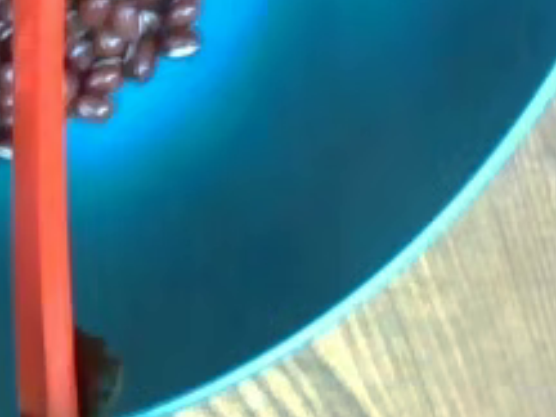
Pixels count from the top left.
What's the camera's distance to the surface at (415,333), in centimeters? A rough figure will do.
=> about 26 cm
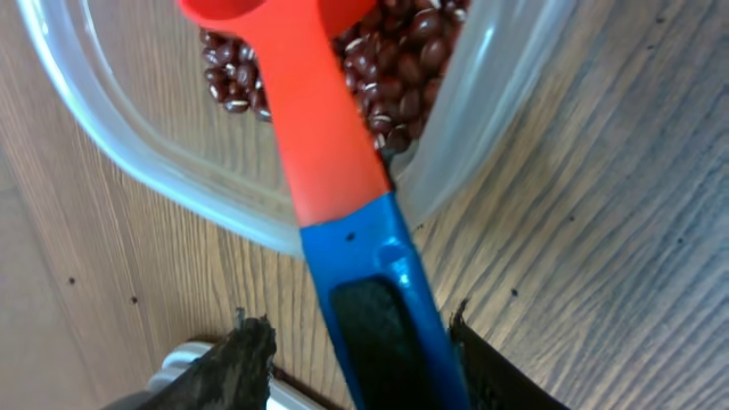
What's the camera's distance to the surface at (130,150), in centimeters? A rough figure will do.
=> about 10 cm
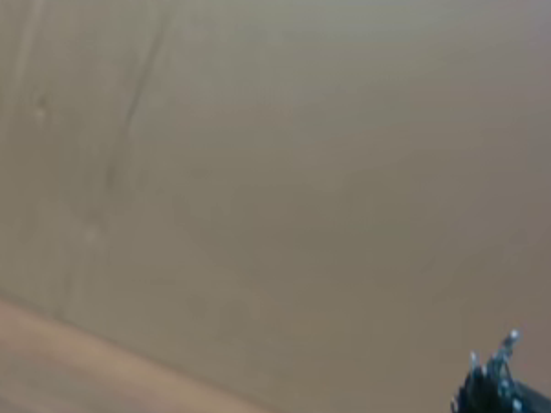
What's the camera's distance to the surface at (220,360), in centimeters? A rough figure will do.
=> about 67 cm
